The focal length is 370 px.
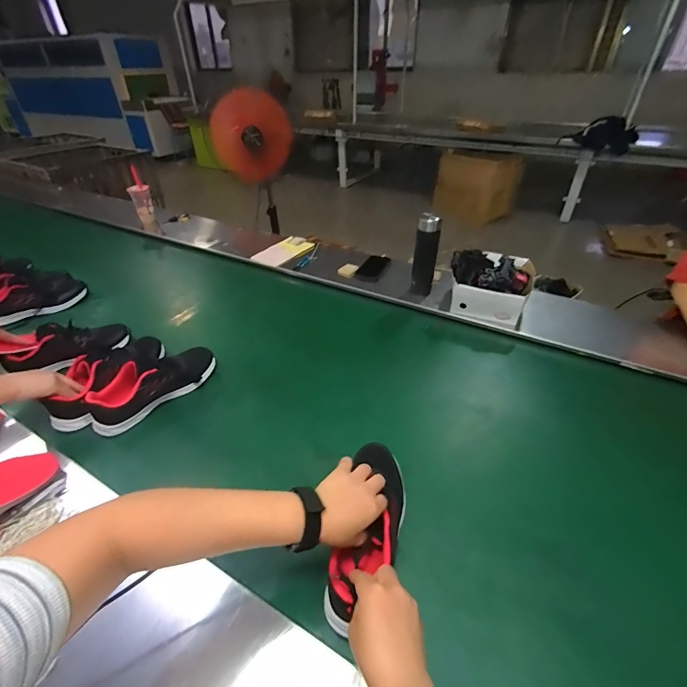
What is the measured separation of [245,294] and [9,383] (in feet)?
1.846

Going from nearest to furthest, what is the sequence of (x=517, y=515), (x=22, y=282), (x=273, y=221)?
(x=517, y=515), (x=22, y=282), (x=273, y=221)

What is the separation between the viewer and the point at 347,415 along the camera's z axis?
2.435 feet

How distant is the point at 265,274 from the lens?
1180 millimetres

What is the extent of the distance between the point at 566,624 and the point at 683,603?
0.472ft

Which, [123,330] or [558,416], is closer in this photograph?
[558,416]

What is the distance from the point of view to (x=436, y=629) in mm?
471

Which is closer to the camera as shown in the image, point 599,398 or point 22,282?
point 599,398

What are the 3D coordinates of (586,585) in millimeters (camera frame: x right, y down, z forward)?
(346, 346, 521)

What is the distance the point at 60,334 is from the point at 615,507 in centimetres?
114.8

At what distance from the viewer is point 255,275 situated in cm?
117.6

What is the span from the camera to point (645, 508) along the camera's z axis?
580 millimetres

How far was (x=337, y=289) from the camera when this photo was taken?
3.606ft

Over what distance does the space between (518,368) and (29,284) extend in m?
1.325

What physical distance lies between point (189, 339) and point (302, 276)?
41.1cm

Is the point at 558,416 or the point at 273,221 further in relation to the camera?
the point at 273,221

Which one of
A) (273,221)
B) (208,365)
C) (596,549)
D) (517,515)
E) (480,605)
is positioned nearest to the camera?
(480,605)

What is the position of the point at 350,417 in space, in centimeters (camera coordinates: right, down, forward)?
(1.5, 15.0, 74.0)

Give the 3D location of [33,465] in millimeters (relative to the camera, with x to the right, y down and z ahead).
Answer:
(-501, 196, 589)

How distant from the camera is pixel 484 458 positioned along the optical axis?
72.2 centimetres

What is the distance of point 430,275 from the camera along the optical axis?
103.9cm

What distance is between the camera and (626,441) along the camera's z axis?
2.197 ft

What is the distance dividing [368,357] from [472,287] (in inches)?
13.08
